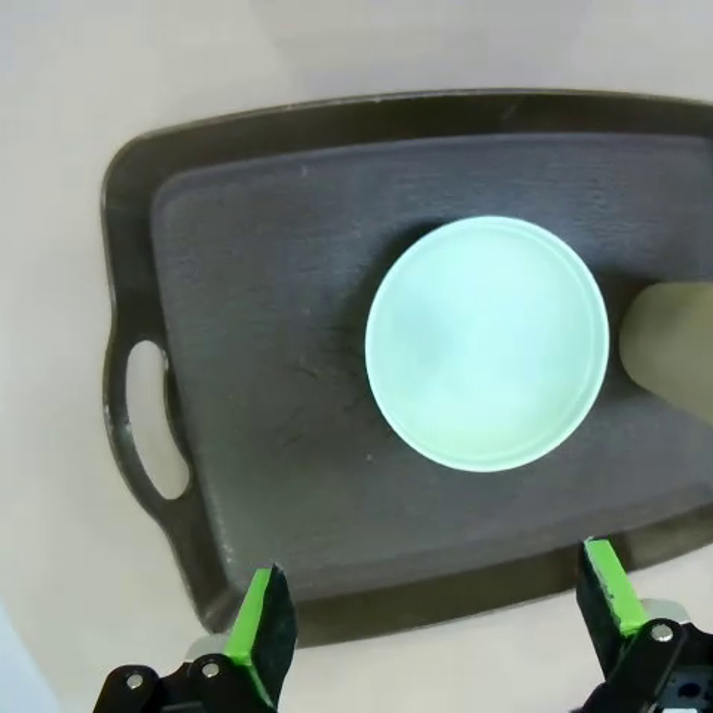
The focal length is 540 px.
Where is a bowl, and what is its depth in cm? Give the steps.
Pixel: (487, 342)
Edge pixels: (487, 216), (487, 471)
Size in pixels = 471 - 216 = 255 px
Real size ≈ 12.7 cm
Distance = focal length · real size / size in pixels = 540 · 12.7 / 255 = 26.9 cm
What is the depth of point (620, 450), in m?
0.34
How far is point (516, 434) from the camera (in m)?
0.27
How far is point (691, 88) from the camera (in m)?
0.30
